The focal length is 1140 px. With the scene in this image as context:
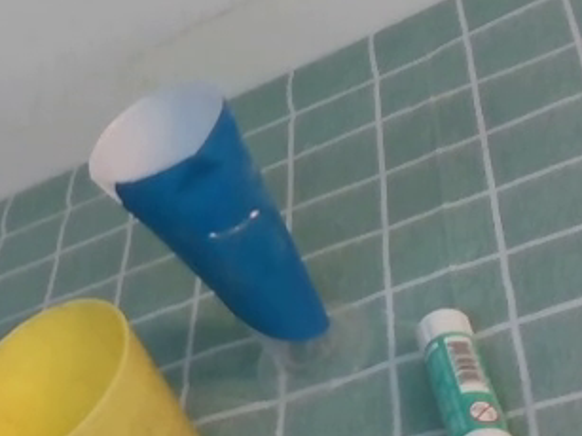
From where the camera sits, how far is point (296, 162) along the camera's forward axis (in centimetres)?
54.6

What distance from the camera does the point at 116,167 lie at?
39.4 cm

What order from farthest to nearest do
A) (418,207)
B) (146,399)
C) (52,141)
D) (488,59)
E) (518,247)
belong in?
(52,141)
(488,59)
(418,207)
(518,247)
(146,399)

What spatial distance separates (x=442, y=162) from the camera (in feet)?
1.626

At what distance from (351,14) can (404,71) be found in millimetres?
50

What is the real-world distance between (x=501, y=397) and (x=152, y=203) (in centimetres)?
13.4

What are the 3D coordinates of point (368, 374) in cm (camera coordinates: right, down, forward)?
(2.9, 5.8, 42.6)

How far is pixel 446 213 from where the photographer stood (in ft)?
1.547

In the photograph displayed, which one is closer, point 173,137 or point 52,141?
point 173,137

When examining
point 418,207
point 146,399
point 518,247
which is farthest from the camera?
point 418,207

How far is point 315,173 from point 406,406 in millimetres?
154

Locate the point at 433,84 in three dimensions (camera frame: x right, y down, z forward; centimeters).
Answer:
(6.5, -6.1, 53.8)

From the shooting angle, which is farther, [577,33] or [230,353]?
[577,33]

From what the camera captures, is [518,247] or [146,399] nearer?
[146,399]

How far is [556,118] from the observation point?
0.482m

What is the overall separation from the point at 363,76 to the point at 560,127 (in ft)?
0.399

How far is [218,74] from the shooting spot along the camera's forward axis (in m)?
0.608

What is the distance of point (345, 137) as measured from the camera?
54.0cm

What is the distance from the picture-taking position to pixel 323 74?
587mm

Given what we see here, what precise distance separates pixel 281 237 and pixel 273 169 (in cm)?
14.2

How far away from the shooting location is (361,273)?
0.469 meters

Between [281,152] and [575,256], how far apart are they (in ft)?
0.579

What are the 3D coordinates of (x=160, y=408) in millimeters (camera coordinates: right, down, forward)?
(-44, 65, 385)
